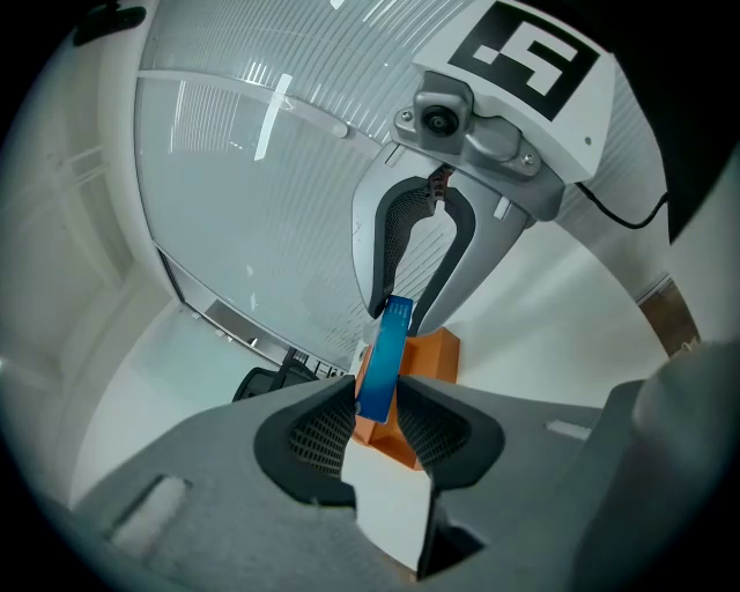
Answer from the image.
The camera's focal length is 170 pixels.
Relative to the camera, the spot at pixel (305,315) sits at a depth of 793 mm.
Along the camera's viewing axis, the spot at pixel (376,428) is 296 mm out.
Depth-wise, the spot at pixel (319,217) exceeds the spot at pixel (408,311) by 333 mm.
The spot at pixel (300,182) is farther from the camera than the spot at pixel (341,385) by 305 mm.
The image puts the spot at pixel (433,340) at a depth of 363 mm.
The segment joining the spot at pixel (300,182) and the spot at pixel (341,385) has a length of 495 mm.
